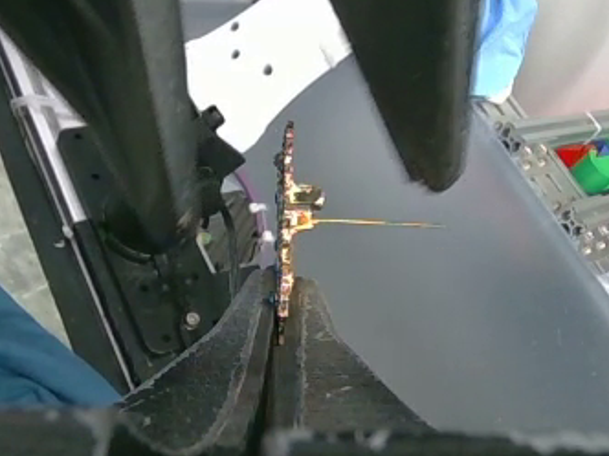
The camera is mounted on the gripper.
In the depth comparison of point <534, 380> and point <32, 345>, the closer one is point <32, 345>.
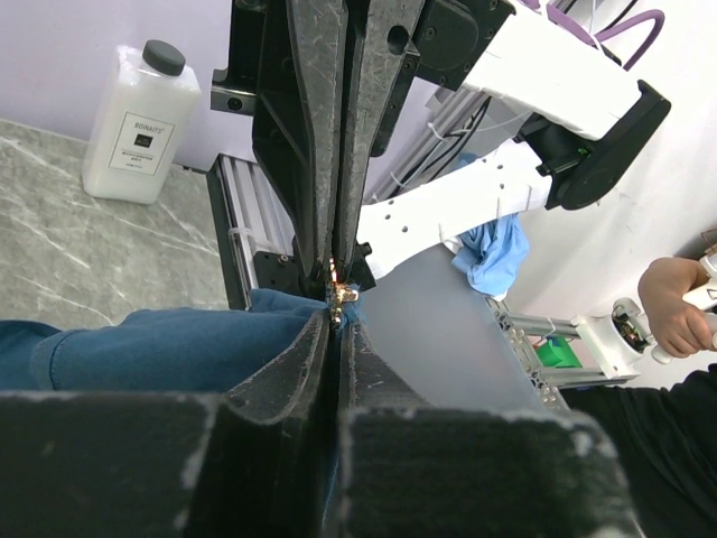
In the depth comparison of point <322, 221> and point <33, 345>, the closer one is point <322, 221>.
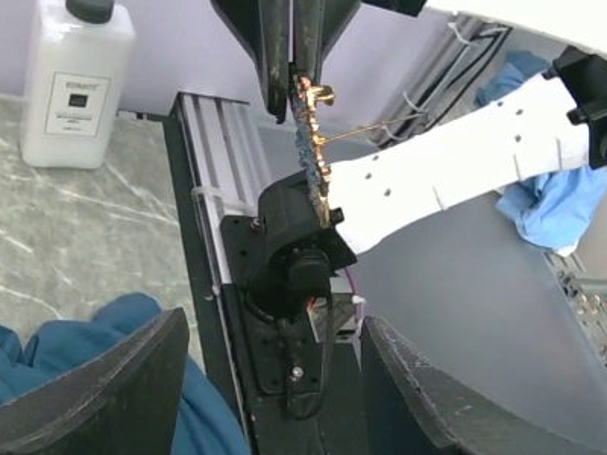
In the depth comparison of point <290, 12> and point <604, 202>, the closer one is point <290, 12>.
